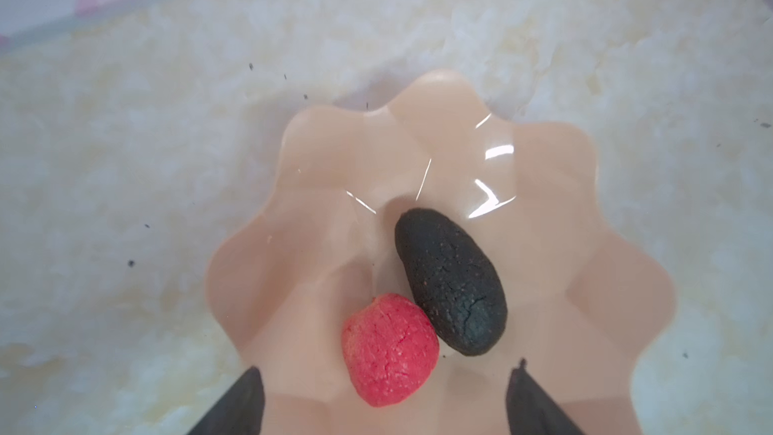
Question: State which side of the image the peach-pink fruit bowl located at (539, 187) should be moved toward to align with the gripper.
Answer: left

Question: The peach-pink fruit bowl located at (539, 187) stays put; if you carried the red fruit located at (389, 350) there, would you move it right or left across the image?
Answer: right

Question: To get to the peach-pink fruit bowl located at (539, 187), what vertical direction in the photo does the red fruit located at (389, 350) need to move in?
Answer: up

